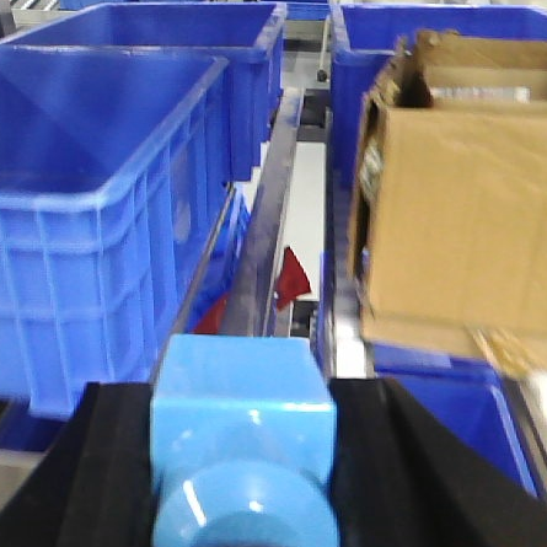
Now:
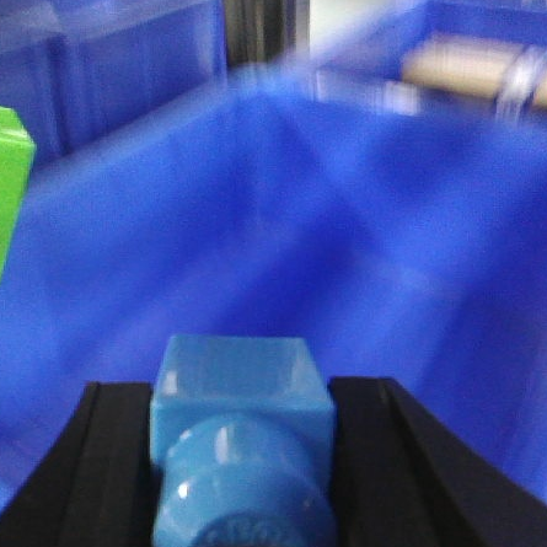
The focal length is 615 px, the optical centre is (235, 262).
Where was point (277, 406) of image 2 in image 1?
moved
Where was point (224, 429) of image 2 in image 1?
moved
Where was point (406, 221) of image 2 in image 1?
[108, 135]
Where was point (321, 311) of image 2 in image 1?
hidden
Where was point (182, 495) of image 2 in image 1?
moved
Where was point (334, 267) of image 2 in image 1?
[68, 184]
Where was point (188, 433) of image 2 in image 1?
moved
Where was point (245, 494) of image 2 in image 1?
moved
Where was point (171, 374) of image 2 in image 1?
on the gripper
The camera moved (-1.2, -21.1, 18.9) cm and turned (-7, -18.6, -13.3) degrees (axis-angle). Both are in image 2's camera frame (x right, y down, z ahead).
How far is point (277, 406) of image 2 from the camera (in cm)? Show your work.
Match in image 1: it moved, so can't triangulate
Estimated depth ≈ 9.7 cm
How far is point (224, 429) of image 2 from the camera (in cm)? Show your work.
Match in image 1: it moved, so can't triangulate
Estimated depth ≈ 9.3 cm
